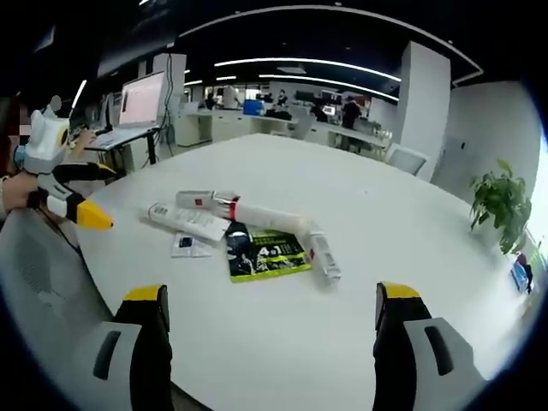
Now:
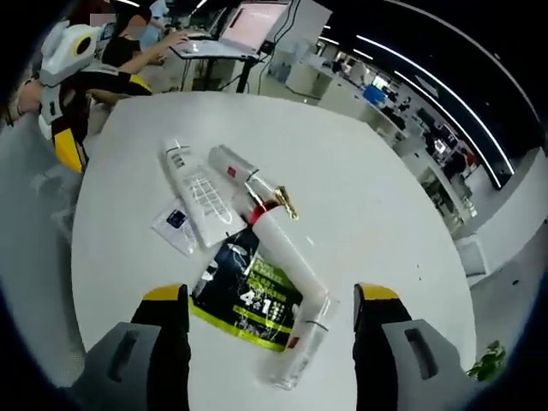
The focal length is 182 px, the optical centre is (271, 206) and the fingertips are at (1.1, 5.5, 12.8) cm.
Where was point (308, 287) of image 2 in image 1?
[291, 223]
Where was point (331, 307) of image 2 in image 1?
[313, 222]
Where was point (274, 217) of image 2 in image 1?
[244, 202]
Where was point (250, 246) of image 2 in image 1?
[241, 228]
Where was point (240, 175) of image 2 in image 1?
[205, 200]
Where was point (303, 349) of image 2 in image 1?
[318, 249]
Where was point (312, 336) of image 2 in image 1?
[315, 240]
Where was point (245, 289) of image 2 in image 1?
[259, 248]
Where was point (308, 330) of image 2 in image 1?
[311, 240]
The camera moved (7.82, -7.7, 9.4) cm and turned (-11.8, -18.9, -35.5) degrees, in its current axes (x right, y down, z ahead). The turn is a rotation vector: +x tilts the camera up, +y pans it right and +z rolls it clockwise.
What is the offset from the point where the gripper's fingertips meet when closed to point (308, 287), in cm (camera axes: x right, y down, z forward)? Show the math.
Match in image 1: (291, 223)
Lens distortion: too large to triangulate
Estimated depth ≈ 19.0 cm
Right of the camera ≈ 4.3 cm
Down from the camera ≈ 9.3 cm
From the fingertips = (right, down, depth) - fingertips = (4.3, 9.3, 19.0) - (1.1, 5.5, 12.8) = (3.2, 3.8, 6.2) cm
If I closed now, would that point be between the fingertips? no
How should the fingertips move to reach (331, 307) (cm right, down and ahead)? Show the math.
Match in image 1: (313, 222)
Lens distortion: too large to triangulate
Estimated depth ≈ 18.0 cm
Right of the camera ≈ 7.1 cm
Down from the camera ≈ 11.9 cm
From the fingertips = (right, down, depth) - fingertips = (7.1, 11.9, 18.0) - (1.1, 5.5, 12.8) = (6.0, 6.4, 5.2) cm
If I closed now, would that point be between the fingertips? no
